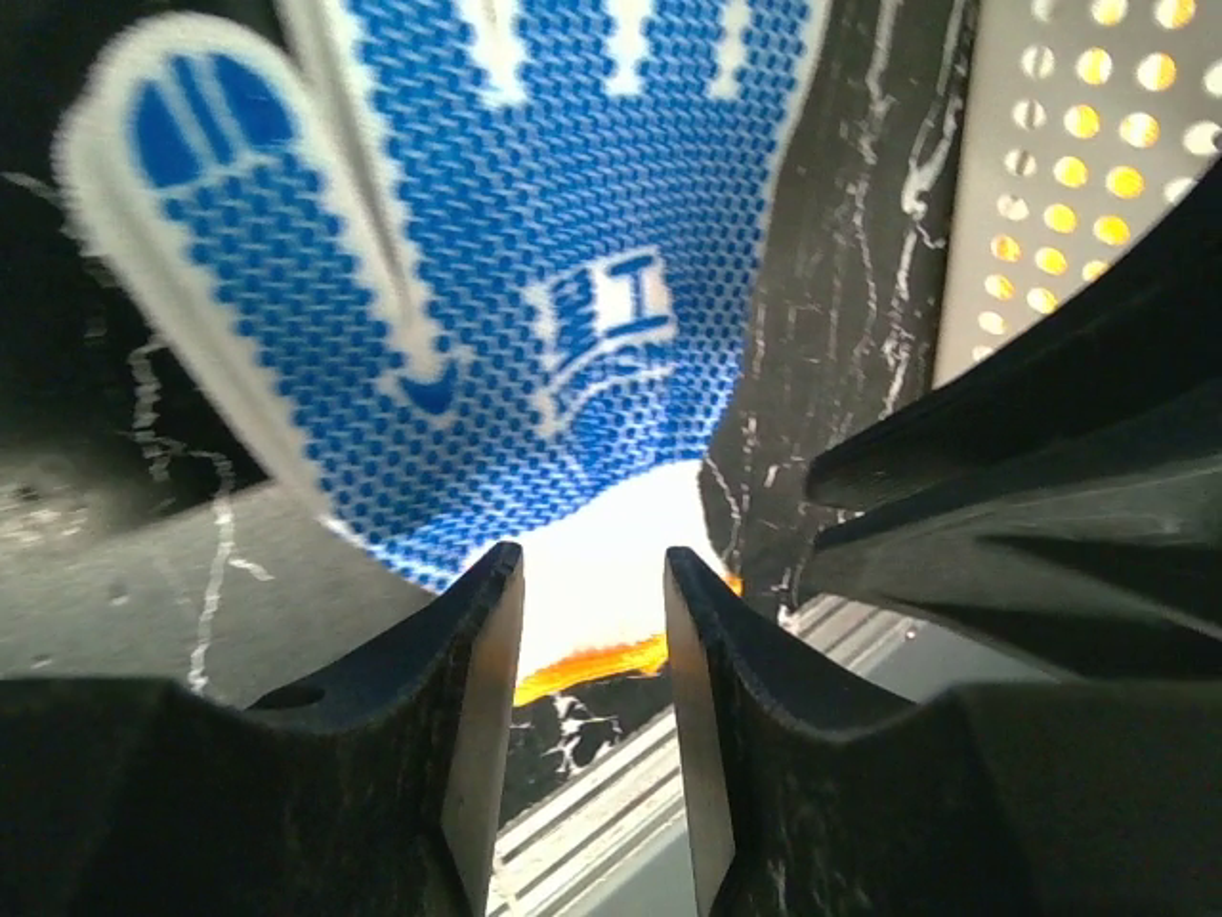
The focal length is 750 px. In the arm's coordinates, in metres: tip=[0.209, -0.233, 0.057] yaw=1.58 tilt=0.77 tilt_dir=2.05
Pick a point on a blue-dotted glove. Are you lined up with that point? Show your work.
Blue-dotted glove: at (447, 262)
Spot straight below the gripper: (523, 507)
Error right in the image: about -0.009 m
Error up in the image: about 0.054 m
Image right, in the arm's axes = (cos(yaw), sin(yaw)) = (cos(1.58), sin(1.58)) = (-0.009, 1.000)
Image up, in the arm's axes = (-sin(yaw), cos(yaw)) = (-1.000, -0.009)
Move = error right * image right + error up * image up = -0.009 * (-0.009, 1.000) + 0.054 * (-1.000, -0.009) = (-0.054, -0.009) m
New position = tip + move = (0.209, -0.233) + (-0.054, -0.009) = (0.155, -0.242) m
Distance to move = sqrt((-0.054)^2 + (-0.009)^2) = 0.055 m
Lined up (within 0.02 m)? 0.055 >= 0.02, so no
